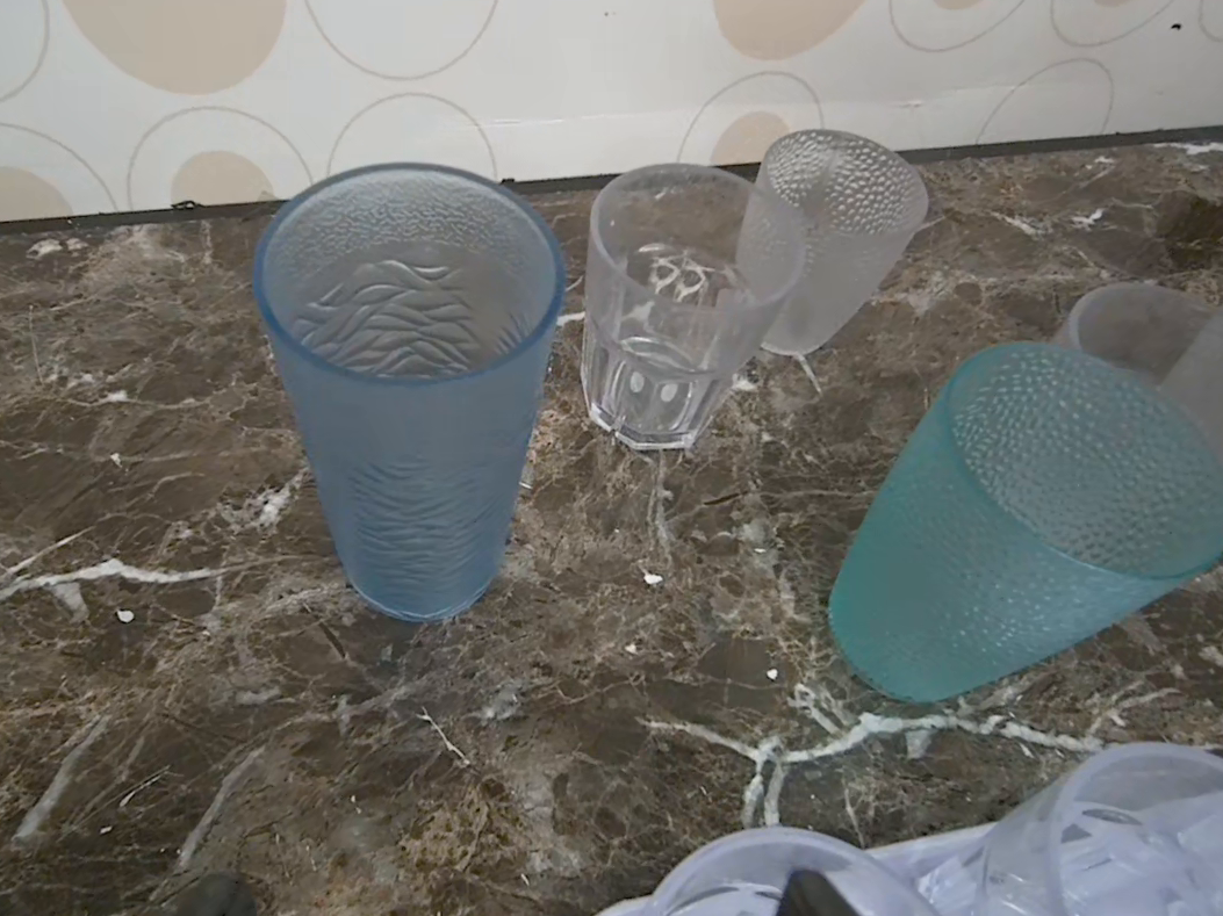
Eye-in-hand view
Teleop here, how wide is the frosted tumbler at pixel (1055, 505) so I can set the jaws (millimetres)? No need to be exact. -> Roughly 78 mm.
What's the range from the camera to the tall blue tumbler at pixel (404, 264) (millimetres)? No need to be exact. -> Around 246 mm.
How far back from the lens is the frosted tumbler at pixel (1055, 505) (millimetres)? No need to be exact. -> Looks like 213 mm.
